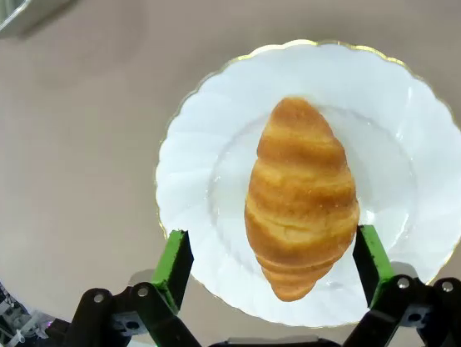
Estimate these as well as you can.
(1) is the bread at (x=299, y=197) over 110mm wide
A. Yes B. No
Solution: B. No
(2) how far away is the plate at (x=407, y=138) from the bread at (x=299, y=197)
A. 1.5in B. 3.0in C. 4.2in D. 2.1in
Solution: B. 3.0in
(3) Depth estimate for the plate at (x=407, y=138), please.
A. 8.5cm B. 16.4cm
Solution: B. 16.4cm
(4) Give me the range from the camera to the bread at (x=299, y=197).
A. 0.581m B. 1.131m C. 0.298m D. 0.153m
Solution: D. 0.153m
